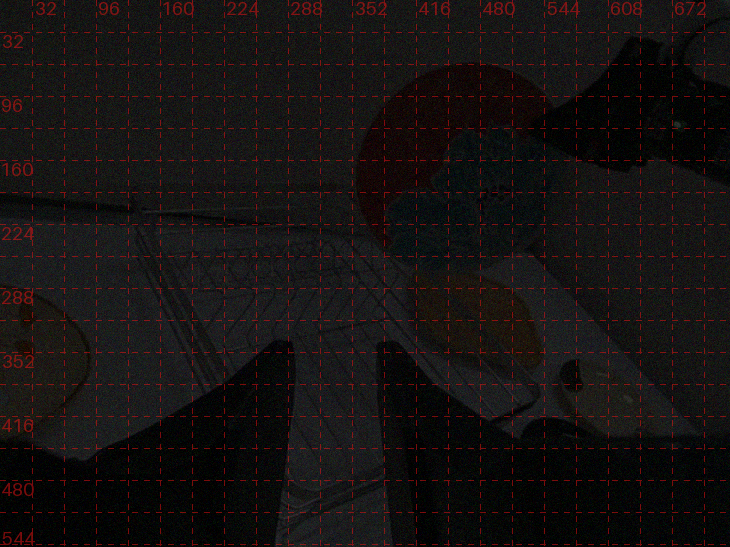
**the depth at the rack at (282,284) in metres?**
Approximately 0.71 m

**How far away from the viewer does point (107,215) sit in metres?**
Approximately 0.69 m

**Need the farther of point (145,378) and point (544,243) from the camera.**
Point (544,243)

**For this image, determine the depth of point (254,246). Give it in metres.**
Approximately 0.74 m

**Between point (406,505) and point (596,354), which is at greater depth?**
Point (596,354)

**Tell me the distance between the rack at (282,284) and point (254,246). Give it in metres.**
Approximately 0.07 m

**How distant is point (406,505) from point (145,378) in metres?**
Approximately 0.49 m

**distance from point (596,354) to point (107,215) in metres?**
Approximately 0.76 m

